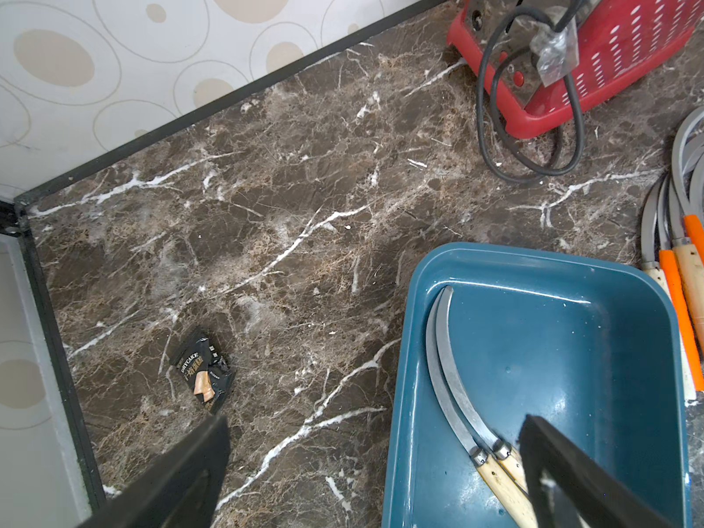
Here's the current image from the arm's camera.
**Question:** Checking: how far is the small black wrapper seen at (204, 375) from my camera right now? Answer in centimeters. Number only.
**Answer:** 33.1

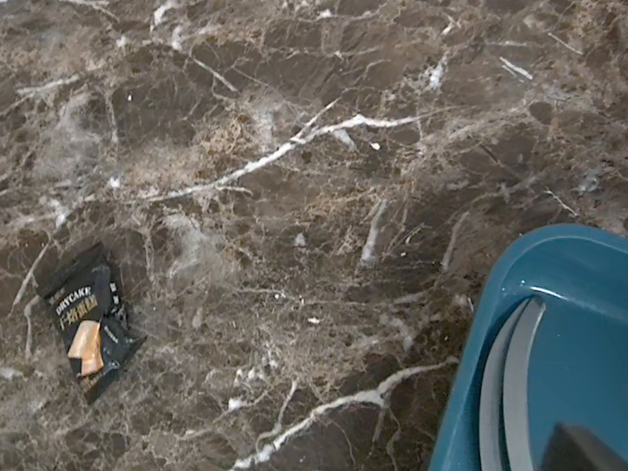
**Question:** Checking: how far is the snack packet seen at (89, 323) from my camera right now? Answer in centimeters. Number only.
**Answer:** 35.3

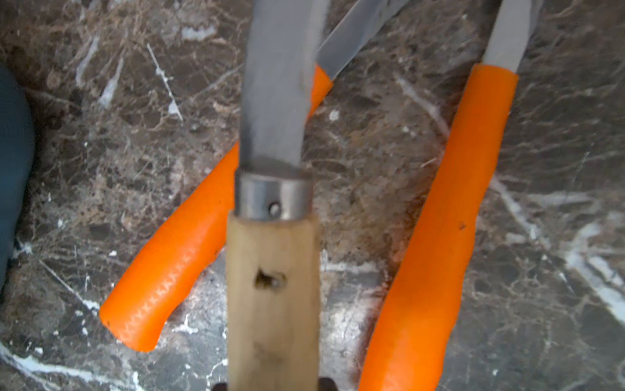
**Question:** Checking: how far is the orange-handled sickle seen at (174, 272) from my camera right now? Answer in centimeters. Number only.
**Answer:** 13.4

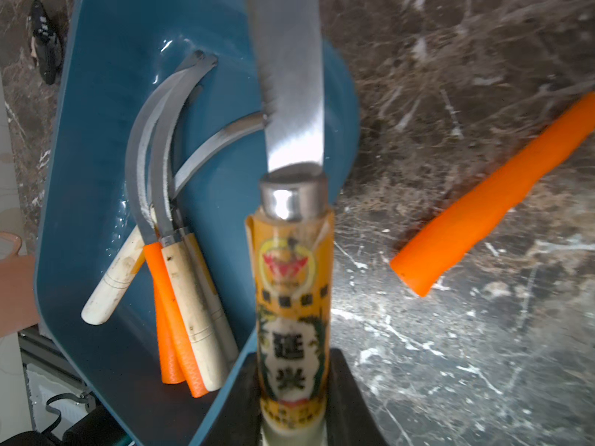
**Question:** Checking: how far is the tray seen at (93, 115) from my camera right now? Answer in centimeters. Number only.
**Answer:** 22.8

